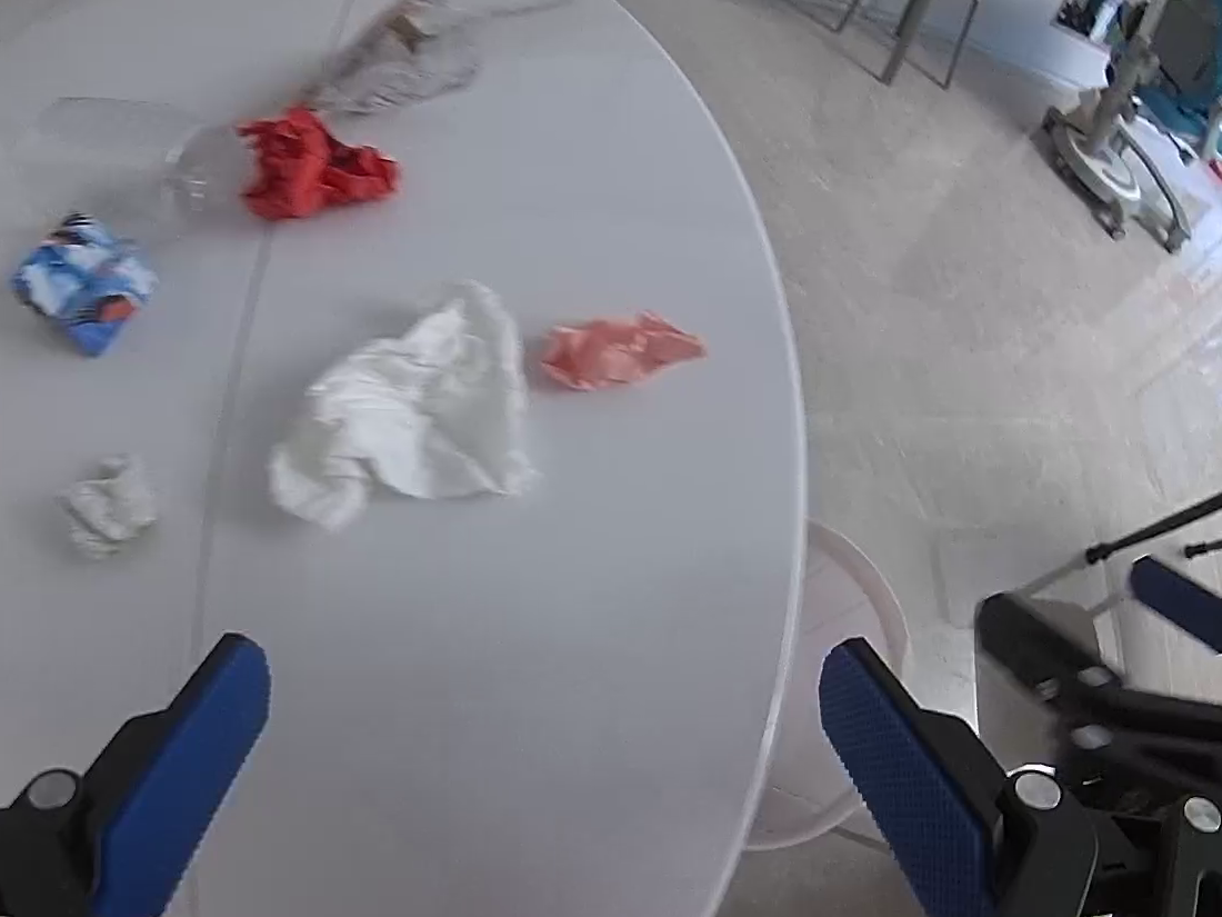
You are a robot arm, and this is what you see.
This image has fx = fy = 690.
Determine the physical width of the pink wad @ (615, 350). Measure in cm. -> 2.7
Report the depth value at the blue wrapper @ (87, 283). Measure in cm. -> 25.1
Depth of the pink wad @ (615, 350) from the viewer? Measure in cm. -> 25.6
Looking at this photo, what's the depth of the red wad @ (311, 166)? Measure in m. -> 0.270
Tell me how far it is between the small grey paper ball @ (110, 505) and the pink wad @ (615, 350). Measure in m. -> 0.202
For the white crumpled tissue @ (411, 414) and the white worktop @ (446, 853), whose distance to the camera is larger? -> white crumpled tissue
